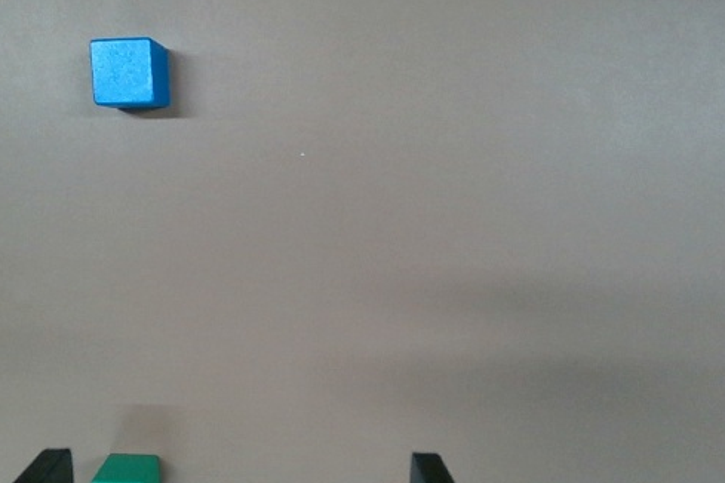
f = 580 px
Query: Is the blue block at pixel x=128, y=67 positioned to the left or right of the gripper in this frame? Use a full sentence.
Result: In the photo, the blue block at pixel x=128, y=67 is found to the left of the gripper.
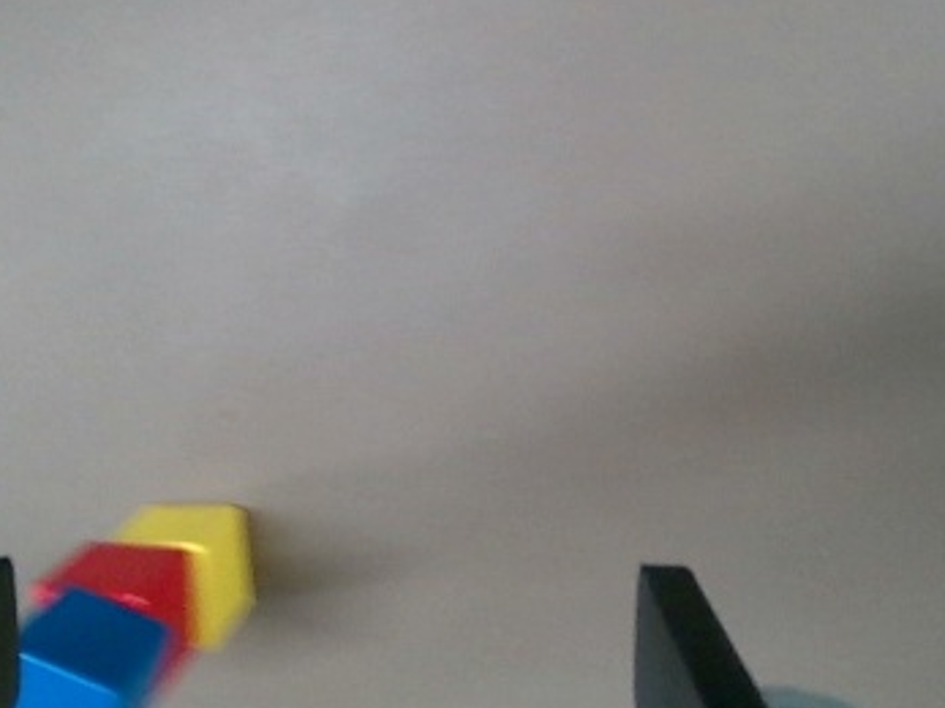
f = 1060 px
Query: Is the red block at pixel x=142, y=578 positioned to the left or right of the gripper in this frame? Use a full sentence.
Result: In the photo, the red block at pixel x=142, y=578 is found to the left of the gripper.
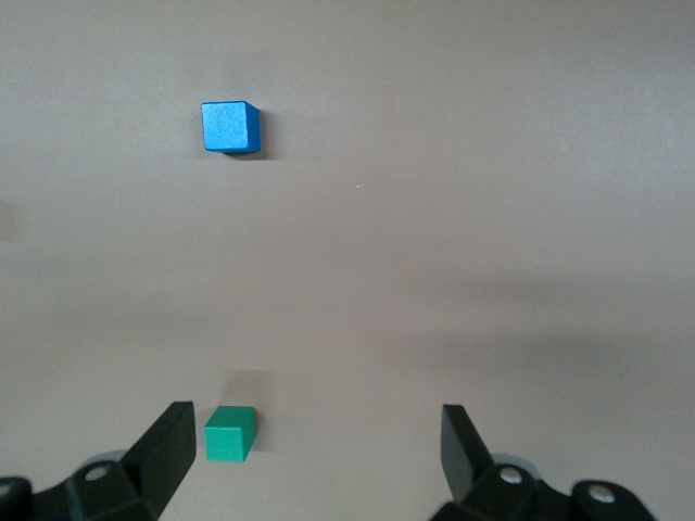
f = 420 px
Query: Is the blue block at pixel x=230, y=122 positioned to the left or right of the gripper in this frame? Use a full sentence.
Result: In the photo, the blue block at pixel x=230, y=122 is found to the left of the gripper.
